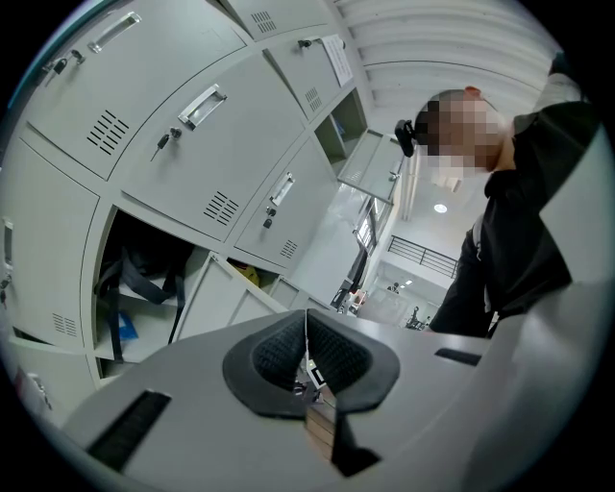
- depth at the spot at (341, 249): 79.1cm
- depth at the spot at (251, 184): 34.5cm
- depth at the spot at (179, 285): 36.7cm
- depth at the spot at (197, 170): 23.8cm
